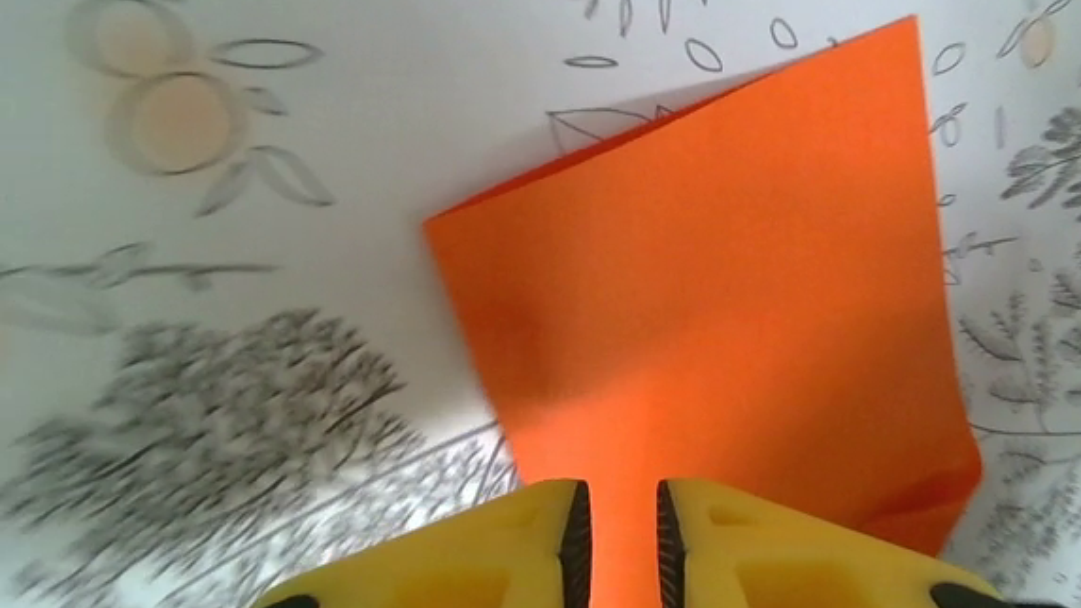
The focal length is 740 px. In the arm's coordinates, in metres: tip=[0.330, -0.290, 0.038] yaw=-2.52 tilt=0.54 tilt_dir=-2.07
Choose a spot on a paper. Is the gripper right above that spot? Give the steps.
Paper: at (736, 278)
Spot straight below the gripper: (552, 435)
Error right in the picture ≈ 0.035 m
Error up in the picture ≈ 0.021 m
Picture right, in the arm's axes = (cos(yaw), sin(yaw)) = (cos(-2.52), sin(-2.52)) = (-0.813, -0.582)
Picture up, in the arm's axes = (-sin(yaw), cos(yaw)) = (0.582, -0.813)
Move = error right * picture right + error up * picture up = 0.035 * (-0.813, -0.582) + 0.021 * (0.582, -0.813) = (-0.016, -0.037) m
Goal = tip + move = (0.330, -0.290) + (-0.016, -0.037) = (0.314, -0.327) m
Length of the move = sqrt((-0.016)^2 + (-0.037)^2) = 0.040 m
Lined up (within 0.02 m)? 0.040 >= 0.02, so no
